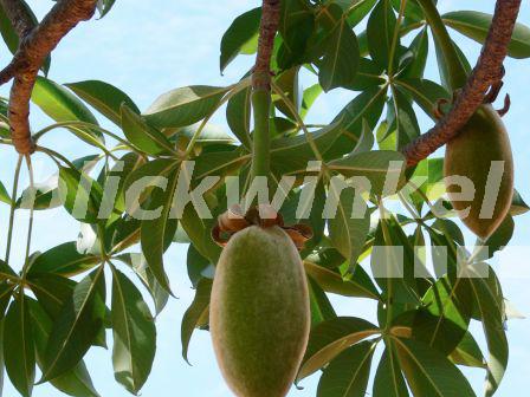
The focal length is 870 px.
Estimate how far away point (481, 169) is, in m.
1.30
